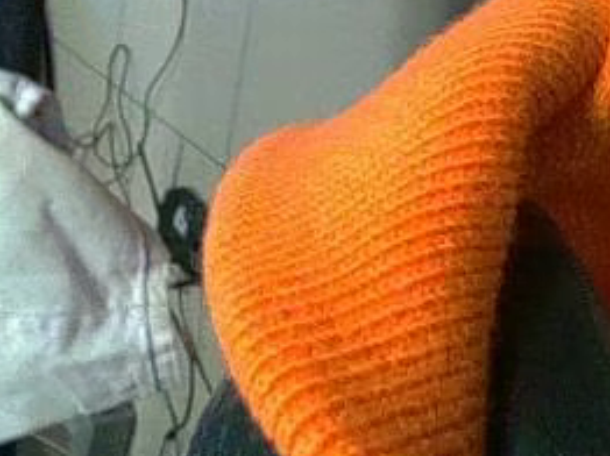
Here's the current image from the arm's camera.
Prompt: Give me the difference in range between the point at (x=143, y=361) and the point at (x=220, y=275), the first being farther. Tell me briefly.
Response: By about 439 millimetres.

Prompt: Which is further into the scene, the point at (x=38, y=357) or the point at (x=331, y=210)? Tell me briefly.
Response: The point at (x=38, y=357), by depth.

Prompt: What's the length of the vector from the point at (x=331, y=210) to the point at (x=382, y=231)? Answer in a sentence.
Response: I'd say 5 millimetres.

